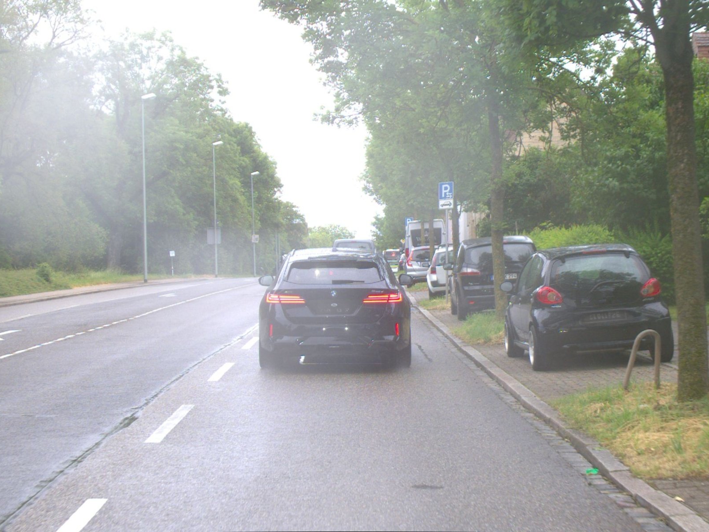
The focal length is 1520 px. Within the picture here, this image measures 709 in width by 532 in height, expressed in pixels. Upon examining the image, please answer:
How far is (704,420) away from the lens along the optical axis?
11553 mm

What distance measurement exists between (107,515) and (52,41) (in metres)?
71.5

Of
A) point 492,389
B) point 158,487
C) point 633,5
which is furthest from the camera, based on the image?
point 492,389

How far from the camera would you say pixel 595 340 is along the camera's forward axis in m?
17.7

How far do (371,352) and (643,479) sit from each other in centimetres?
809

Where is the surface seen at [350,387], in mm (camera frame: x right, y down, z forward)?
(-49, 1401, 17607)

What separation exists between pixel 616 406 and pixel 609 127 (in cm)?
1379

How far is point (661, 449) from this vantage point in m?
10.7

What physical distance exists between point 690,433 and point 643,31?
373 centimetres

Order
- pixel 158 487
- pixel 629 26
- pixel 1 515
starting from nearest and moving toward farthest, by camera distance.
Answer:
pixel 1 515 < pixel 158 487 < pixel 629 26

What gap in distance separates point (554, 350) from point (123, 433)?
6.71 meters

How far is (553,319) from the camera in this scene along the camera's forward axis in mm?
17740

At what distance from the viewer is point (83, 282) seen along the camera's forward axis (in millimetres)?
68480

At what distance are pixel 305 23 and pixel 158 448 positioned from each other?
1535cm

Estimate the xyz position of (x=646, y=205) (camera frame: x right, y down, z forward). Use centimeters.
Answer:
(614, -127, 3196)

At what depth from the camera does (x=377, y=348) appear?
1767cm

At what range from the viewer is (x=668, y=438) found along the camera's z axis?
11.1 m

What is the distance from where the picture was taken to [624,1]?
11439 millimetres

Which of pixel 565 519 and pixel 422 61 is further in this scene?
pixel 422 61

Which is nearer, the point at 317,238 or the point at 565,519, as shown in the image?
the point at 565,519

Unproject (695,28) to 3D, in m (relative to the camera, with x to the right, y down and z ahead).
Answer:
(2.71, -1.88, 12.11)

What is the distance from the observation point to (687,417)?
1155 cm

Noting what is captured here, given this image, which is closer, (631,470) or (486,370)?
(631,470)
